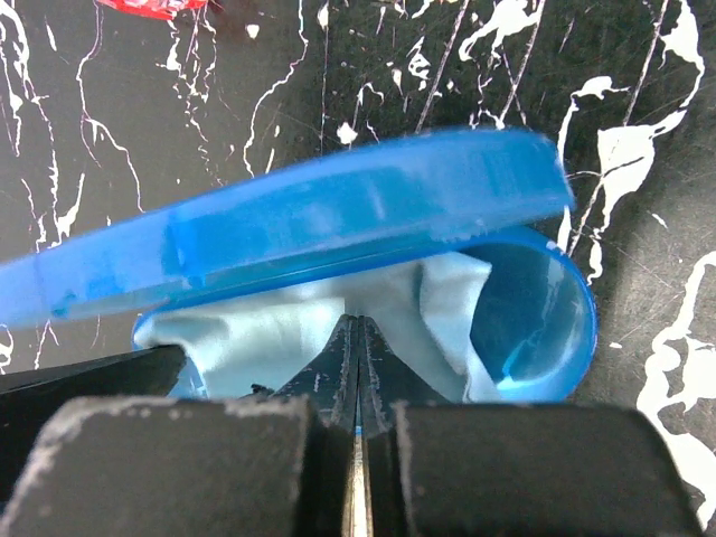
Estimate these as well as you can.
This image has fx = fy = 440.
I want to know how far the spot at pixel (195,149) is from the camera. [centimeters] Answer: about 16.6 centimeters
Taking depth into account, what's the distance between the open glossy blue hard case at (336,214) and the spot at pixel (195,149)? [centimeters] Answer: about 10.8 centimeters
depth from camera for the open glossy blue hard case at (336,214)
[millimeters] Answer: about 83 millimeters
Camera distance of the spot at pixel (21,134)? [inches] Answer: about 8.0 inches
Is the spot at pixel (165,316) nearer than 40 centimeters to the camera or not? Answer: yes
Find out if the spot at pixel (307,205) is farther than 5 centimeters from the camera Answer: yes
